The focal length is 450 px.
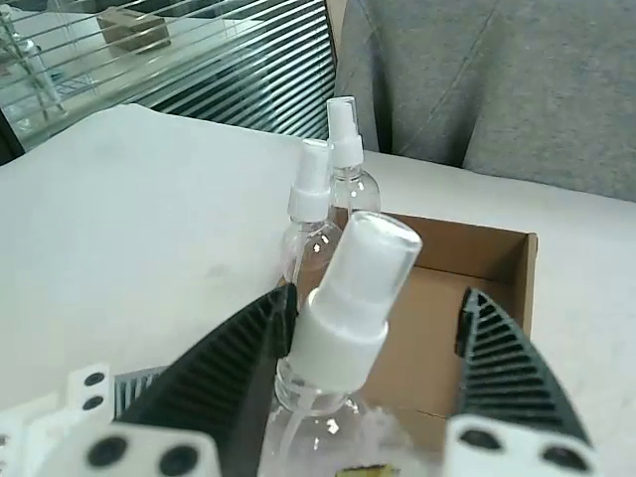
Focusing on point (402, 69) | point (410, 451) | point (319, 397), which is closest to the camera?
point (319, 397)

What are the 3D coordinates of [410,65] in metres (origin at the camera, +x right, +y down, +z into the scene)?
(0.082, -0.175, 0.451)

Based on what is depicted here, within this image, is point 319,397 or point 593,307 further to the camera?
point 593,307

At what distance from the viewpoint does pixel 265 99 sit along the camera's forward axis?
1.061 meters

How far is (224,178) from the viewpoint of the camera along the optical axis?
0.510 metres

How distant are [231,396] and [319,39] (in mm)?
1194

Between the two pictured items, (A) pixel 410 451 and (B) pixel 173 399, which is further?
(A) pixel 410 451

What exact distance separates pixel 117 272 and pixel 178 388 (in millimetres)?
339

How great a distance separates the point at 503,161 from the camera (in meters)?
0.426

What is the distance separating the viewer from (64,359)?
1.051 ft

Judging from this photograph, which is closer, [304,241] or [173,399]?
[173,399]

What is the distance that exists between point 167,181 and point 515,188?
373 mm

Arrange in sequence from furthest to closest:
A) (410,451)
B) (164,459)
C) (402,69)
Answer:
(402,69) > (410,451) > (164,459)

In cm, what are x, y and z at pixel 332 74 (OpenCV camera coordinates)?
(0.9, -45.5, 123.8)

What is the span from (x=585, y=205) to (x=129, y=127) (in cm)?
59.4

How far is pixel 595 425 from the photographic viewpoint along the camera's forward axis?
0.813ft

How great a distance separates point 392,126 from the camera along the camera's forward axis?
53.0 centimetres

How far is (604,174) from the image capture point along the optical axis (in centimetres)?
38.5

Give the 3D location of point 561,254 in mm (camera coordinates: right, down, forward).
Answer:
(183, 13, 354)

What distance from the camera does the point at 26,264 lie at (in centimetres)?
41.1

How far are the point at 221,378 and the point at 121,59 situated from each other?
78.9 cm

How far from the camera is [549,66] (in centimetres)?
35.9

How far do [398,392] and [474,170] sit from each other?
0.864ft
